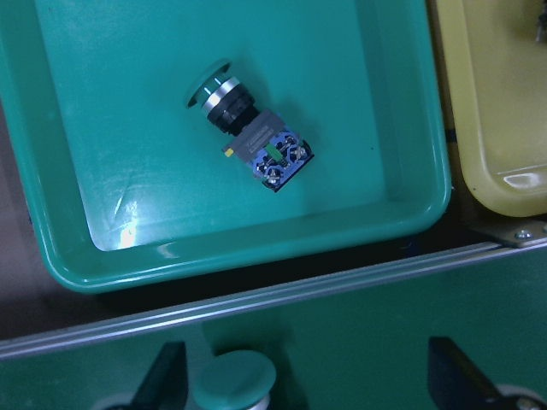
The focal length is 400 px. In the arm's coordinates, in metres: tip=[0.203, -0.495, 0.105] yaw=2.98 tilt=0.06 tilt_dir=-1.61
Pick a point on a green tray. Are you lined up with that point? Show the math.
Green tray: pixel (138, 200)
Where the gripper would land: (299, 316)
Gap right in the image ≈ -0.102 m
Gap up in the image ≈ 0.057 m
Image right, in the arm's axes = (cos(yaw), sin(yaw)) = (cos(2.98), sin(2.98)) = (-0.987, 0.161)
Image up, in the arm's axes = (-sin(yaw), cos(yaw)) = (-0.161, -0.987)
Move = gap right × image right + gap up × image up = -0.102 × (-0.987, 0.161) + 0.057 × (-0.161, -0.987) = (0.091, -0.073) m
New position = tip + move = (0.203, -0.495) + (0.091, -0.073) = (0.294, -0.568) m
Distance to move = √(0.091² + (-0.073)²) = 0.117 m
Lined up (within 0.02 m)? 0.117 ≥ 0.02, so no
